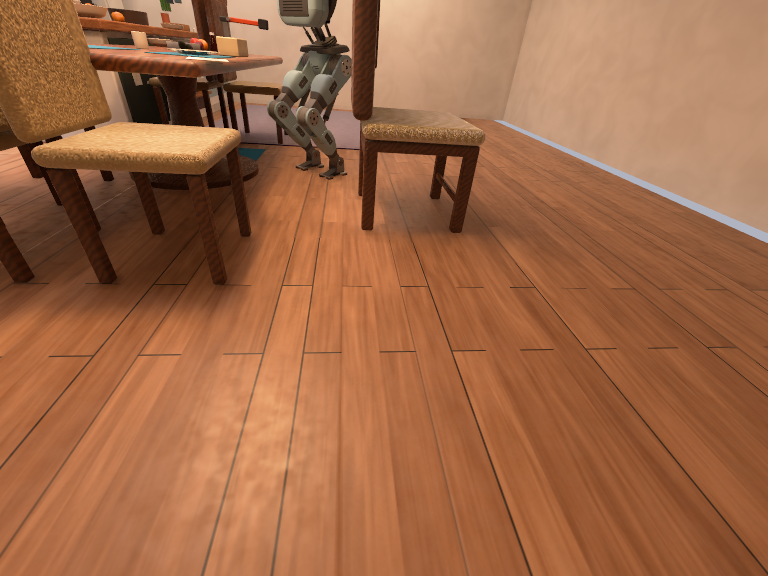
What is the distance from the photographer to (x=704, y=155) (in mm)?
2900

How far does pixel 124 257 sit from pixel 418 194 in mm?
1884

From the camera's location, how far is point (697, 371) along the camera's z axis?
1.22m

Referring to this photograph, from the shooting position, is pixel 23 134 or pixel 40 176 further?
pixel 40 176

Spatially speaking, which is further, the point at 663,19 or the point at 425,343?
the point at 663,19

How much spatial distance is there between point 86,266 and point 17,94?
690mm

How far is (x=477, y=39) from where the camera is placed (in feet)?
19.14

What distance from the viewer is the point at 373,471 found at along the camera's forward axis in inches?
33.10

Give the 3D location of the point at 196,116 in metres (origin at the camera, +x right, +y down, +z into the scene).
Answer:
(-1.342, -1.227, 2.426)

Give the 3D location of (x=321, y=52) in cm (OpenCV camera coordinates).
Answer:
(-43.5, -163.9, 235.9)

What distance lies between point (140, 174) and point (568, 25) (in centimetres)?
572.9

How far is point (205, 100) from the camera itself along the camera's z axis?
10.827 ft

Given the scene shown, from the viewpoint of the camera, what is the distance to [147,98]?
125.72 inches

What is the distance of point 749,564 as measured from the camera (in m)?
0.74

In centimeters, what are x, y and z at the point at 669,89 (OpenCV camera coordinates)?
(271.0, -188.4, 321.9)

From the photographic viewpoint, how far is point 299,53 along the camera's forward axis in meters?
5.72

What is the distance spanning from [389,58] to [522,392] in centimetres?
645.3

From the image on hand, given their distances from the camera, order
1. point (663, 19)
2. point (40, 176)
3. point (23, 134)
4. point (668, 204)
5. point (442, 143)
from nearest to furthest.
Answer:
point (23, 134) < point (442, 143) < point (40, 176) < point (668, 204) < point (663, 19)

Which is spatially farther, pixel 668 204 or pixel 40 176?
pixel 668 204

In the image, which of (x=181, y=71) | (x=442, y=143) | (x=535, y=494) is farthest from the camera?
(x=442, y=143)

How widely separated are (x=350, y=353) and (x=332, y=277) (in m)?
0.49

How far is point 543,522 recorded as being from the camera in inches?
30.47

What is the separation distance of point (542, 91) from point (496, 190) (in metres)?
3.67
